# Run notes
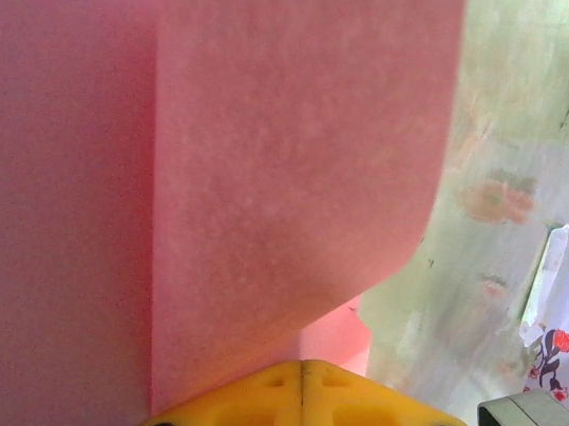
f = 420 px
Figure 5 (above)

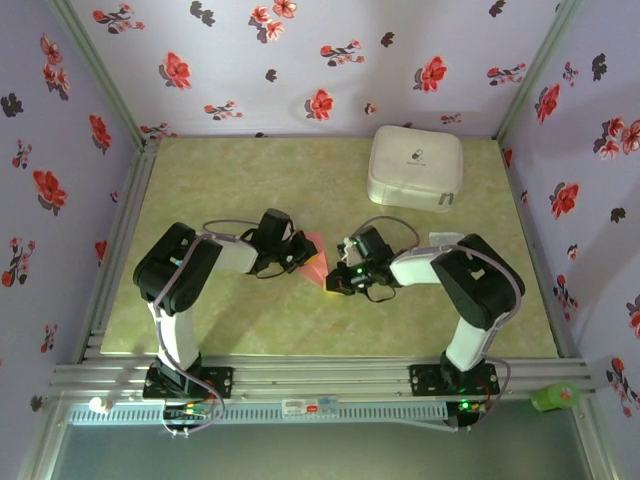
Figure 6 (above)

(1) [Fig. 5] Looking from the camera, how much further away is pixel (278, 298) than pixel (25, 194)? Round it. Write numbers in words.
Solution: Three centimetres.
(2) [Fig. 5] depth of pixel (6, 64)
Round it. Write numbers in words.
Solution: Four centimetres.
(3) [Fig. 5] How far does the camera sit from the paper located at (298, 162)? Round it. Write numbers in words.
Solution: Seven centimetres.
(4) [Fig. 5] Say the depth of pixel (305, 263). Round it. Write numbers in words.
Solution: Eight centimetres.
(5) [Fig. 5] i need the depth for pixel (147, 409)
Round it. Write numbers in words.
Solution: Seven centimetres.
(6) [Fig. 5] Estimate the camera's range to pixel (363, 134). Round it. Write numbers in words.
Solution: Seven centimetres.
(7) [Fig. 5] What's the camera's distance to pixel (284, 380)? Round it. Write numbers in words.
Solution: Eight centimetres.
